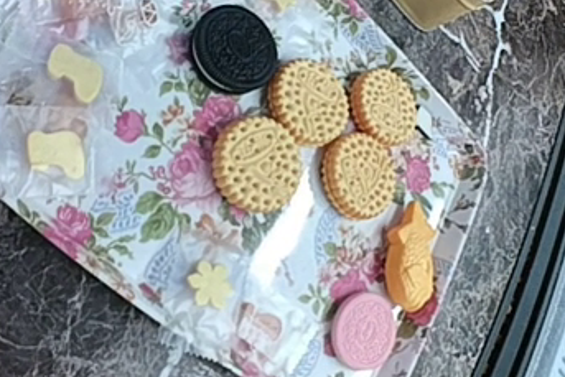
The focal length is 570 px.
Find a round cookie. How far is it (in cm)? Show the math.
Location: (256, 165)
Opposite edges: (256, 117), (256, 211)
Span in the image = 211 - 117 = 94 px
Real span: about 4.6 cm
Distance from the camera = focal length * real span / span in the image = 570 * 4.6 / 94 = 27.9 cm
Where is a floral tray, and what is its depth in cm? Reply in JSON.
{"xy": [150, 218], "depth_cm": 24.8}
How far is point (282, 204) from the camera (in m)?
0.274
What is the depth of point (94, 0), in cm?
25.0
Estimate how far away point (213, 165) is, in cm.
26.9
